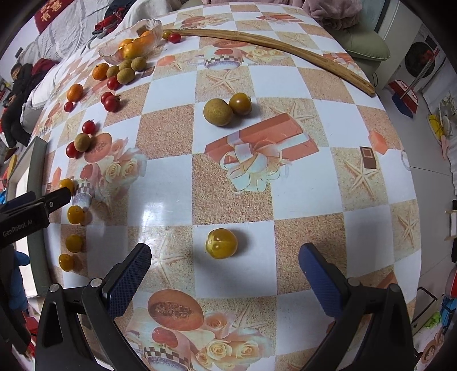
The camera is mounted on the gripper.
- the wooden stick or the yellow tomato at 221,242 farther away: The wooden stick.
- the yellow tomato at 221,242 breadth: 2.2 cm.
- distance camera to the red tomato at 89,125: 17.1 cm.
